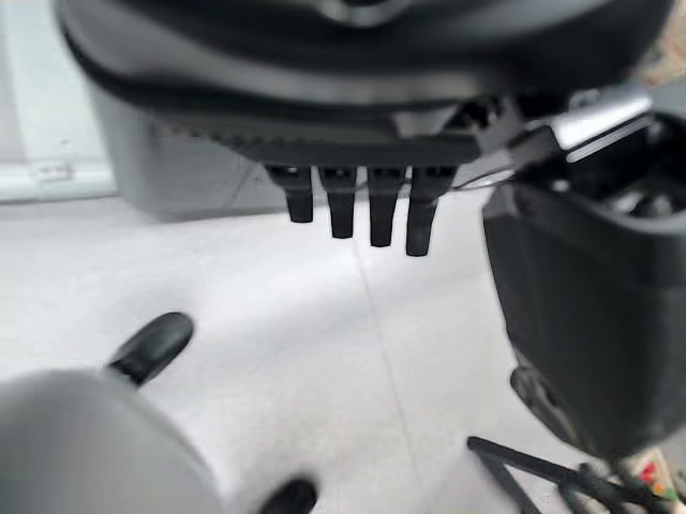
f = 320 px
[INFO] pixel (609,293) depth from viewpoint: 7.0 cm
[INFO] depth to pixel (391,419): 71.1 cm
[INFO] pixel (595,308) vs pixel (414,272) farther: Pixel (414,272)
